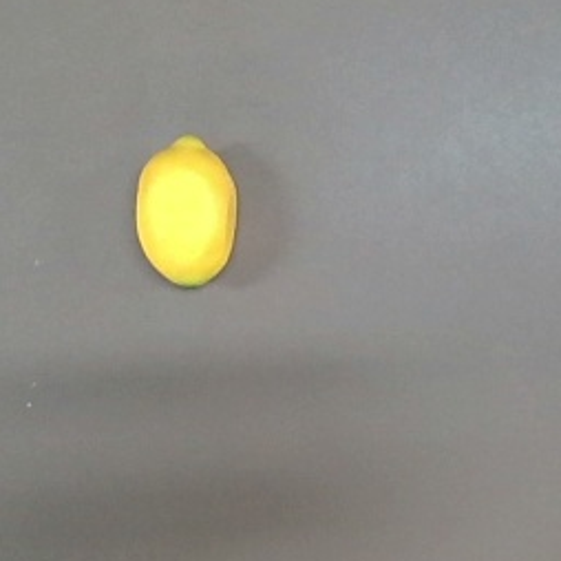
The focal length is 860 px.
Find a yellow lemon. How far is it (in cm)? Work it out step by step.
Location: (186, 195)
Opposite edges: (186, 135), (186, 286)
Size in the image = 286 - 135 = 151 px
Real size ≈ 9.2 cm
Depth = focal length * real size / size in the image = 860 * 9.2 / 151 = 52.4 cm
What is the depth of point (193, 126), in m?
0.56
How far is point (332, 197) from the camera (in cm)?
56.3
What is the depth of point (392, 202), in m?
0.56
